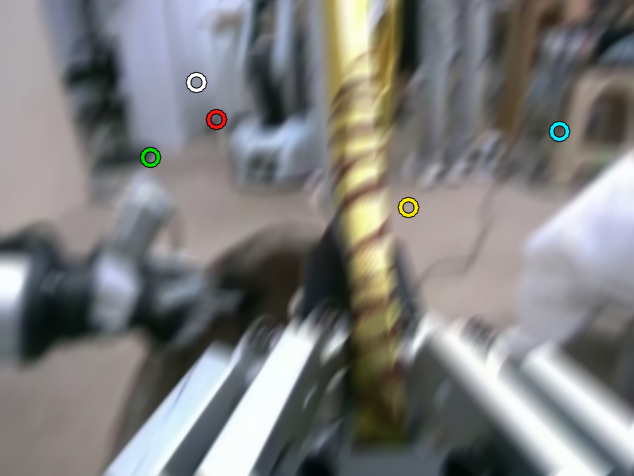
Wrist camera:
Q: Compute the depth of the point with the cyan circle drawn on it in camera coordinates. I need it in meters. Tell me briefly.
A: It's about 1.78m away.
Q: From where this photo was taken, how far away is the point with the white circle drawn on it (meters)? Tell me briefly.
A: Looks like 2.89m.
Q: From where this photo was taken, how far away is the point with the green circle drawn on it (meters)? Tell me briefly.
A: It's roughly 2.39m from the lens.
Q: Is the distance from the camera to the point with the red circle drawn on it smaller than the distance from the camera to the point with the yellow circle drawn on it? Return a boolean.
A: False
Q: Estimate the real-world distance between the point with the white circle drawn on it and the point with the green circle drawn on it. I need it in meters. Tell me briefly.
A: About 0.79m.
